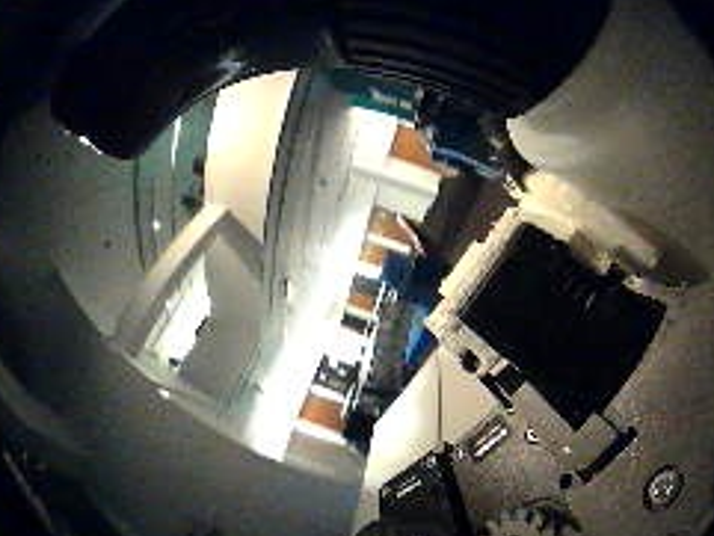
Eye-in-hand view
<question>Would you say the surface at (x=309, y=146) lies more than 9 metres from where the camera is? (yes/no)</question>
<answer>no</answer>
<question>The surface at (x=404, y=128) is how far from the camera?</question>
<answer>5.33 metres</answer>
<question>Give me the depth of the surface at (x=339, y=401).</question>
<answer>5.95 metres</answer>
<question>So how far away from us is the surface at (x=351, y=493) in this picture?</question>
<answer>1.44 metres</answer>
<question>Where along the depth axis is the surface at (x=401, y=114), counting from the camera?</question>
<answer>4.21 metres</answer>
<question>Say whether the surface at (x=389, y=220) is located less than 10 metres from the camera that shot this. (yes/no)</question>
<answer>yes</answer>
